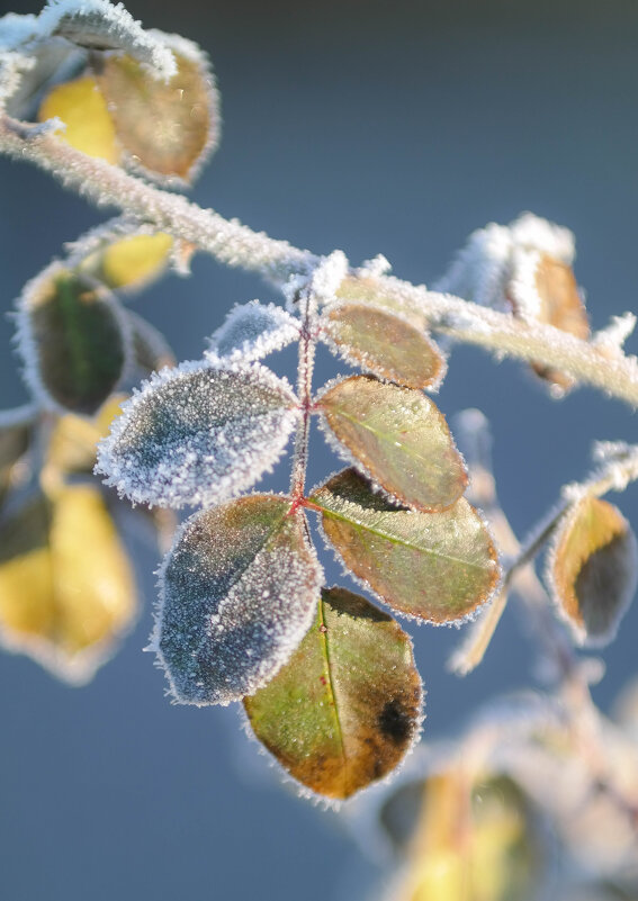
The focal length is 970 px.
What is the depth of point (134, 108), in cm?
17.4
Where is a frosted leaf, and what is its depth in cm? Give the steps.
Position in the image: (234, 598)
Opposite edges: (191, 702), (277, 497)
Size in pixels = sqrt((277 - 191)**2 + (702 - 497)**2) = 222 px
Real size ~ 2.8 cm
Distance from the camera = focal length * real size / size in pixels = 970 * 2.8 / 222 = 12.2 cm
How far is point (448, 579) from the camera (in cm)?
12.9
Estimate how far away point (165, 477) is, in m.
0.120
